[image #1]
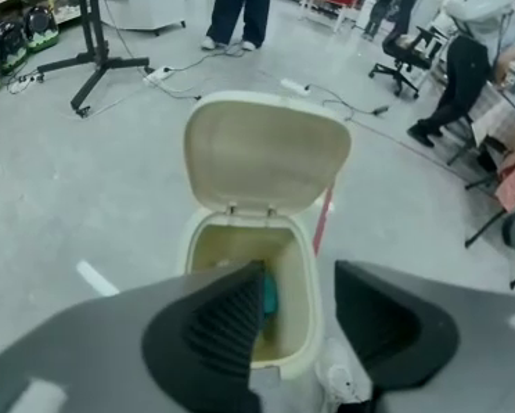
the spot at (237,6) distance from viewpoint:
119.7 cm
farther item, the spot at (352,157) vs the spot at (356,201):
The spot at (352,157)
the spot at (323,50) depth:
190.5 cm
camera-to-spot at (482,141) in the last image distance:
88.5 cm
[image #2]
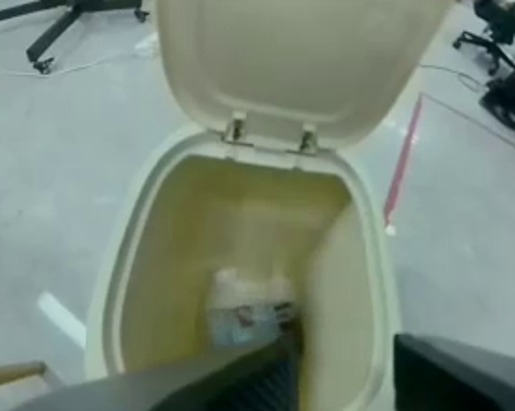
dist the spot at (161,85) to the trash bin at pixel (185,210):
79.7 cm
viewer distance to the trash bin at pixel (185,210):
31.3 cm
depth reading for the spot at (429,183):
79.5 cm
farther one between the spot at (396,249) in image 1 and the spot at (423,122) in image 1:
The spot at (423,122) in image 1
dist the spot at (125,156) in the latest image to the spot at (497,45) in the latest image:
259.9 cm
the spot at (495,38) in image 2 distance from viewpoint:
152.6 cm
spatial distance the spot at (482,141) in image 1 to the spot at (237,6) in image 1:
215.1 cm
